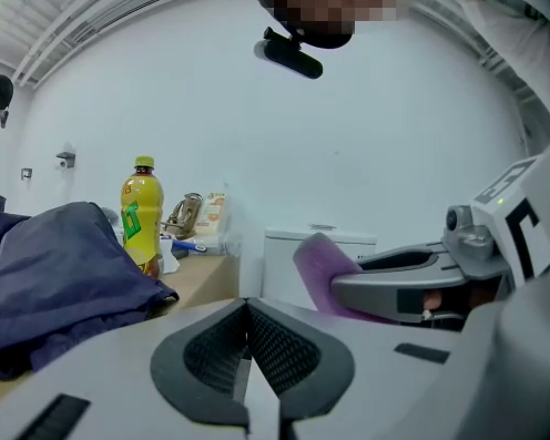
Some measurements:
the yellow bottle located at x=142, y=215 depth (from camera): 0.193 m
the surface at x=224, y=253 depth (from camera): 0.440 m
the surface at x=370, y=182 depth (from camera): 0.718 m
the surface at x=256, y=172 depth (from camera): 0.707 m
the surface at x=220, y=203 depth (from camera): 0.576 m
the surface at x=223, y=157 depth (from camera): 0.702 m
